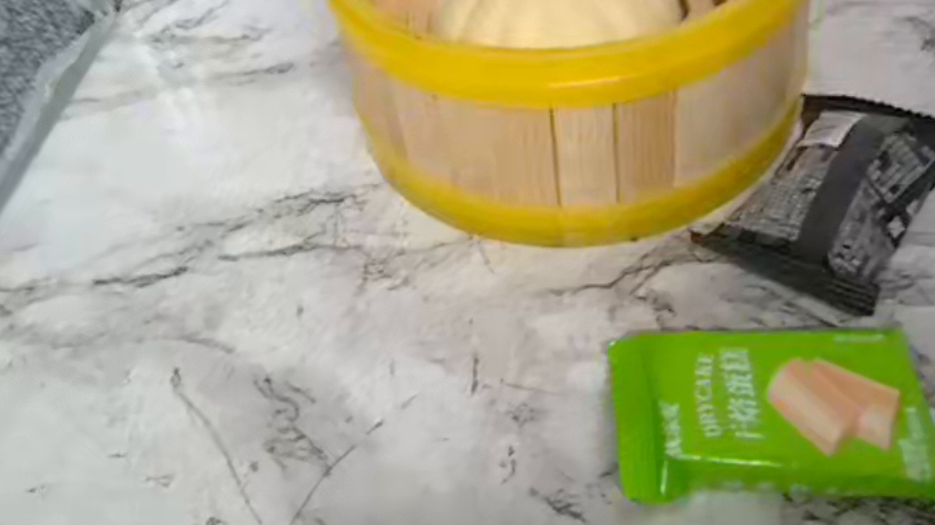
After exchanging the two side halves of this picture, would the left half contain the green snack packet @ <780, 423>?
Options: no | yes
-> yes
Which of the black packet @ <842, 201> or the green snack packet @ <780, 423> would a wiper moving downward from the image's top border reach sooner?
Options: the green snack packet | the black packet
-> the black packet
